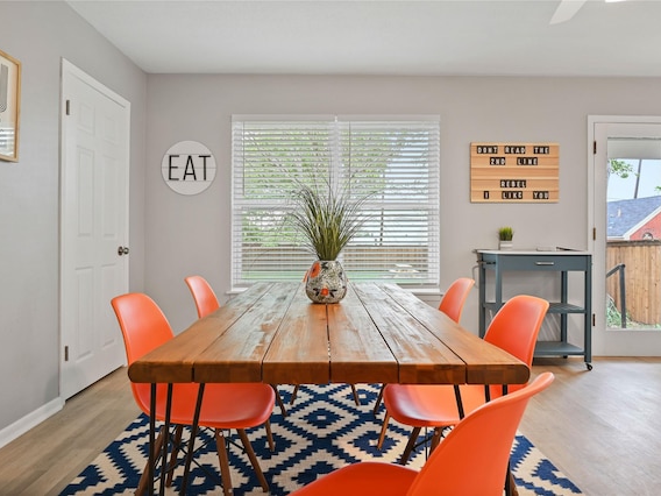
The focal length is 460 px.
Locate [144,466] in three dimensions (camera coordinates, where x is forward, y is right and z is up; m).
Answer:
(2.04, -0.83, -0.98)

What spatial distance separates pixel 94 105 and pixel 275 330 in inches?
106

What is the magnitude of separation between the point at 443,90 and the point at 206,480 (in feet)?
12.0

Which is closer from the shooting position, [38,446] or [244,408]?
[244,408]

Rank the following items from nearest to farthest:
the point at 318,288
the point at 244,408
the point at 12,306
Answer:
the point at 244,408 → the point at 318,288 → the point at 12,306

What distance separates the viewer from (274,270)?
4208 mm

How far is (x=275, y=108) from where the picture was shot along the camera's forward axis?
164 inches

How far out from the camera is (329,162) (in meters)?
4.16

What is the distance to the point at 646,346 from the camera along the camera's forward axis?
4187 mm

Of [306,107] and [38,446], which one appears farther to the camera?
[306,107]

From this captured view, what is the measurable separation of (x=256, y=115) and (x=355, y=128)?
0.90m

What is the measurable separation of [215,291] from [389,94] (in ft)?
7.83

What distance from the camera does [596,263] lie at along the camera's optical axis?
13.7ft

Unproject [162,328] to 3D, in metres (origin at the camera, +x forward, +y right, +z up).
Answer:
(1.82, -0.67, -0.32)

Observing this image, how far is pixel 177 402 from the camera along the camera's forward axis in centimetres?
165

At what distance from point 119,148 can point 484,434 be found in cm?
367

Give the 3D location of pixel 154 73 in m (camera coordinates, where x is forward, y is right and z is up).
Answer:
(4.14, -1.60, 1.57)

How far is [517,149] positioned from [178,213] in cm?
313

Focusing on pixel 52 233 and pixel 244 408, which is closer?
pixel 244 408

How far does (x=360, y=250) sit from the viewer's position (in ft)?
13.8

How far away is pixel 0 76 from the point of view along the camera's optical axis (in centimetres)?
227

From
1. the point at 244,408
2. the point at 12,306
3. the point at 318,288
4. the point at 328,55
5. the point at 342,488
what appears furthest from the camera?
the point at 328,55

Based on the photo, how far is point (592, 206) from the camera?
4176 millimetres
